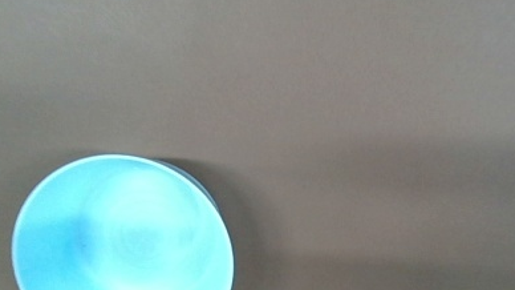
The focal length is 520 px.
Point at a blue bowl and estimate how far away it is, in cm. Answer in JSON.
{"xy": [124, 262], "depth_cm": 32.0}
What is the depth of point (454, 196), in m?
0.31
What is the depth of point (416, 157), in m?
0.31
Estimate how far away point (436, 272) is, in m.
0.32
